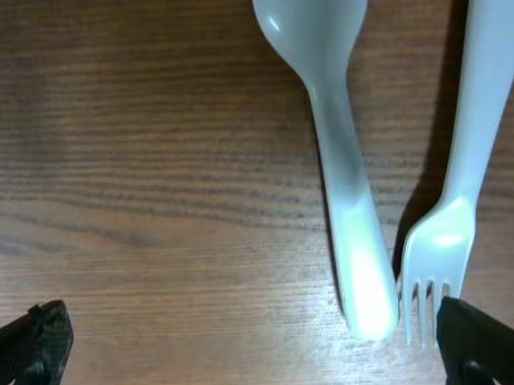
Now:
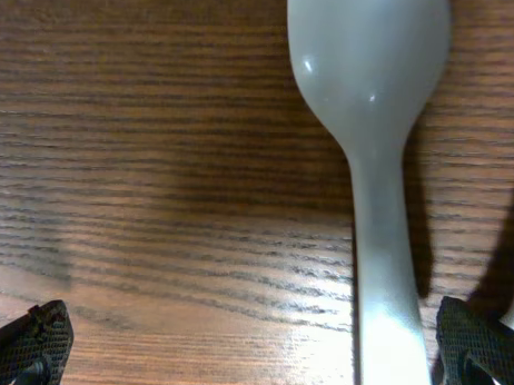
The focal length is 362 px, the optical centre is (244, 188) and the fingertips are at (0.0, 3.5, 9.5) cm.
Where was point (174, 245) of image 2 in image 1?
[179, 170]
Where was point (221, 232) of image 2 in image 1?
[216, 155]
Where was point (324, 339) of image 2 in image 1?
[305, 239]
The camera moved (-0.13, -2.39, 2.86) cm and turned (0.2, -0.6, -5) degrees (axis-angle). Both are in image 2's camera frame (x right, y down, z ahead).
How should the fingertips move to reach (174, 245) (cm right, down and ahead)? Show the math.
Match in image 1: (179, 170)
Lens distortion: small
Corrected for the turn = (179, 170) rotated by (-0.2, 0.6, 5) degrees = (185, 166)
Disparity in y = 166 - 245 = -79 px
Pixels from centre = 166 - 188 = -22 px
Depth = (focal length * move down - pixels from centre * move ahead) / disparity = (362 * (-2.39) - (-22) * 2.86) / (-79) = (-865.18 - (-62.92)) / (-79) = -802.26 / (-79) = 10.2 cm
Right of the camera = (x - centre x) * depth / focal length = (174 - 244) * 10.2 / 362 = -2.0 cm
Down from the camera = (y - centre y) * depth / focal length = (245 - 188) * 10.2 / 362 = 1.6 cm
Offset = (right, down, depth) - fingertips = (-2.0, 1.6, 10.2) - (0.0, 3.5, 9.5) = (-2.0, -1.9, 0.7) cm
Is that point where the fingertips would close? maybe
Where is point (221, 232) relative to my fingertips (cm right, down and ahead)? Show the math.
Match in image 1: (216, 155)
Lens distortion: small
Corrected for the turn = (216, 155) rotated by (-0.2, 0.6, 5) degrees = (223, 154)
Disparity in y = 154 - 232 = -78 px
Pixels from centre = 154 - 188 = -34 px
Depth = (focal length * move down - pixels from centre * move ahead) / disparity = (362 * (-2.39) - (-34) * 2.86) / (-78) = (-865.18 - (-97.24)) / (-78) = -767.94 / (-78) = 9.8 cm
Right of the camera = (x - centre x) * depth / focal length = (221 - 244) * 9.8 / 362 = -0.6 cm
Down from the camera = (y - centre y) * depth / focal length = (232 - 188) * 9.8 / 362 = 1.2 cm
Offset = (right, down, depth) - fingertips = (-0.6, 1.2, 9.8) - (0.0, 3.5, 9.5) = (-0.6, -2.3, 0.3) cm
Is that point where the fingertips would close? no
